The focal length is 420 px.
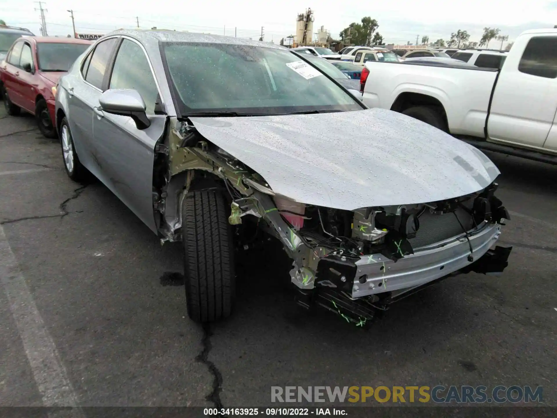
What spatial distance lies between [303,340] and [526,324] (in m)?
1.52

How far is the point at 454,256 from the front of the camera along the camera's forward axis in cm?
244

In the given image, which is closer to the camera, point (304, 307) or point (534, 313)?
point (304, 307)

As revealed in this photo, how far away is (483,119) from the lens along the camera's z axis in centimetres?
578

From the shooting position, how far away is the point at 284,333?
2.62m

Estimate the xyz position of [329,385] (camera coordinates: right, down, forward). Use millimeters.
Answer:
(272, 932, 2240)

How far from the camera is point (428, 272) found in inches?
90.9

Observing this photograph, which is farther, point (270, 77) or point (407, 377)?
point (270, 77)

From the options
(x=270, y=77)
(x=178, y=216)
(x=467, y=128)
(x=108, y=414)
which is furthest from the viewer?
(x=467, y=128)

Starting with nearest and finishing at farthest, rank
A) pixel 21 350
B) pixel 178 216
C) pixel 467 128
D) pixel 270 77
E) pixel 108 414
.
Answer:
1. pixel 108 414
2. pixel 21 350
3. pixel 178 216
4. pixel 270 77
5. pixel 467 128

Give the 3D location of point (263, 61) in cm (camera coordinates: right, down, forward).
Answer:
(-12, -123, 353)

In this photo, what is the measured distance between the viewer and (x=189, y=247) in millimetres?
2395

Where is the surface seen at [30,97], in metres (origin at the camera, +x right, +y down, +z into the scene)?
(-4.14, -1.86, 7.07)

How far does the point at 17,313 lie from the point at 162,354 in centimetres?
106

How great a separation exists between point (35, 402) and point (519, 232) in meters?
4.27

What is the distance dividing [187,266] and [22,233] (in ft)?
7.29

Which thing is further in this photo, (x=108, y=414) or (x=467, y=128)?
(x=467, y=128)

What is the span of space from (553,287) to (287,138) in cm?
242

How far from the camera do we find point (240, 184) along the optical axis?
90.2 inches

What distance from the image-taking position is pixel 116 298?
114 inches

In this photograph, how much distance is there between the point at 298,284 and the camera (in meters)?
2.13

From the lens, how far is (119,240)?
3.71 m

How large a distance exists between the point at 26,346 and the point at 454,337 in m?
2.56
